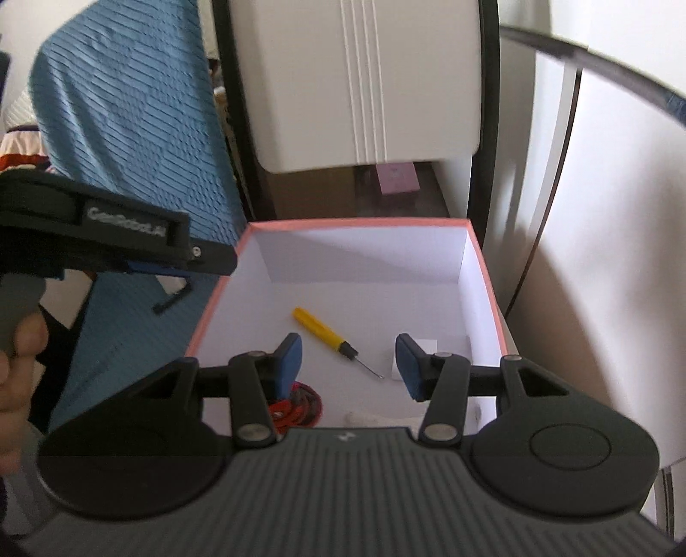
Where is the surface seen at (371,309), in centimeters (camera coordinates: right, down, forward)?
(3.5, 3.8, 42.4)

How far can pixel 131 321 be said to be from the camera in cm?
47.1

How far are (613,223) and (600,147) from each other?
8.7 centimetres

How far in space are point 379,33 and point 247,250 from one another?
32.6 centimetres

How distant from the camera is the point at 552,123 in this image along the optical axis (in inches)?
12.84

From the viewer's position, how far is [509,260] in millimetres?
525

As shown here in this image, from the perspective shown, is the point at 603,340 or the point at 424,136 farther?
the point at 424,136

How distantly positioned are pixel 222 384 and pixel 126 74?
47.7cm

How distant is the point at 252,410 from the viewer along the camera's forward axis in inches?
2.66

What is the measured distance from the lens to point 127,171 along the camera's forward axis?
0.398 m

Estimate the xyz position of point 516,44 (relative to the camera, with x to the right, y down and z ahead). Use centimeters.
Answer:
(26.7, -36.7, 33.9)

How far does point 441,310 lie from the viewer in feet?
1.331

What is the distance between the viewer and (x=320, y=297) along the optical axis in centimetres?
45.1

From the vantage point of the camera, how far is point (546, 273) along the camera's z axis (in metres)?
0.412

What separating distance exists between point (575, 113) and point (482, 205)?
21.0 cm

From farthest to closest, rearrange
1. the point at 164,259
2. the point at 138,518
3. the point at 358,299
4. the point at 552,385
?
the point at 358,299
the point at 164,259
the point at 552,385
the point at 138,518

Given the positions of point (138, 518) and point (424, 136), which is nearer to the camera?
point (138, 518)

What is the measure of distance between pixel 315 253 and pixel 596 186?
381 mm

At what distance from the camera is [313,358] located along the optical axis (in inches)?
14.81

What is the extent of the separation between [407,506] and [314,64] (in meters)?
0.423

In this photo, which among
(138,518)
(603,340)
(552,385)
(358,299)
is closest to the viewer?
(138,518)

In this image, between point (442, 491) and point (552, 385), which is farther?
point (552, 385)

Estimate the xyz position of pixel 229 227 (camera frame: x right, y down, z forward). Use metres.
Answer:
(-0.178, -0.082, 0.464)
